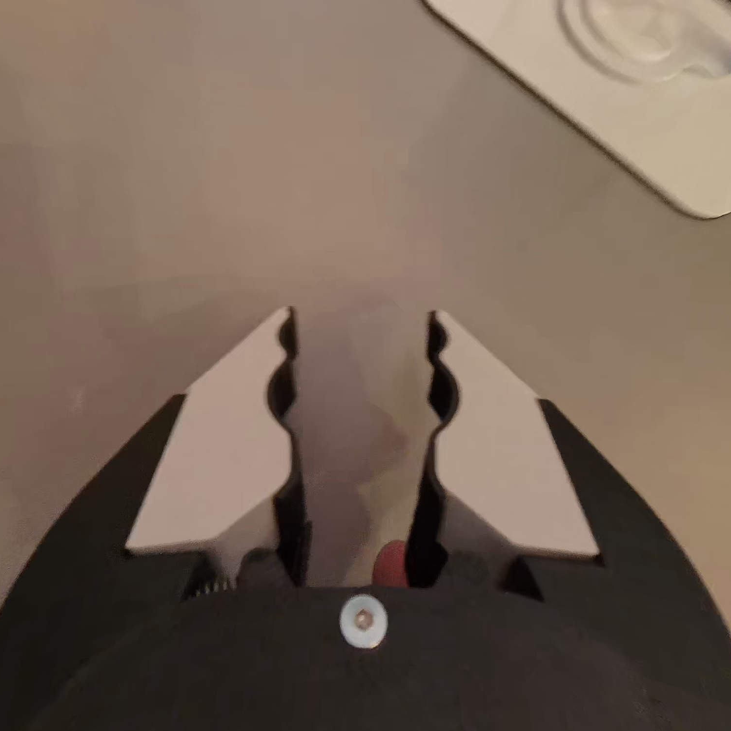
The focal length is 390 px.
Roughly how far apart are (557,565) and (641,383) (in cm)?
16.3

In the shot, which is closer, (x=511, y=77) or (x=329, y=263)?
(x=329, y=263)

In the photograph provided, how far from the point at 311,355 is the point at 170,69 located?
150 millimetres

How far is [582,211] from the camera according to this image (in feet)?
0.667

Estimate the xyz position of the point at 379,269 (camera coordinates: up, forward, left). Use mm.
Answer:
(43, 174, -6)

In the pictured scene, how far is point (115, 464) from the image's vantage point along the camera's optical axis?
0.247 feet

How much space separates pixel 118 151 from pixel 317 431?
0.145 meters

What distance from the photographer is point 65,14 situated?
172mm

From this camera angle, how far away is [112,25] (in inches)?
6.90

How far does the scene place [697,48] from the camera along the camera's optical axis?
0.237 m

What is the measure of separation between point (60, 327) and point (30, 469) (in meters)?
0.050

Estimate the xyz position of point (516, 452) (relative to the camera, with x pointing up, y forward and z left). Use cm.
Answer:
(-1.7, 7.9, -3.0)

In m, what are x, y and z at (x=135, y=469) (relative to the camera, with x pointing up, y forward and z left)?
(-0.019, 0.074, 0.043)

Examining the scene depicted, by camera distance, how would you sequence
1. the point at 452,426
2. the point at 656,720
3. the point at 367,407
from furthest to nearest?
the point at 367,407 → the point at 452,426 → the point at 656,720

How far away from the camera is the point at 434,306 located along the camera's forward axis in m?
0.176

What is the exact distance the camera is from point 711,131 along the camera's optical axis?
0.229 meters

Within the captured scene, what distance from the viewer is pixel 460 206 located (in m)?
0.190

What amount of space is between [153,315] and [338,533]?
10.9 cm

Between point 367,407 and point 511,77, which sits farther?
point 511,77

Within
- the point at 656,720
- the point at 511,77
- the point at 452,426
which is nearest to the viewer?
the point at 656,720

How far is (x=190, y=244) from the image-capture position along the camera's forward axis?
161 mm

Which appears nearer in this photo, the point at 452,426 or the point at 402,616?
the point at 402,616

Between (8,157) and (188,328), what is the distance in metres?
0.101
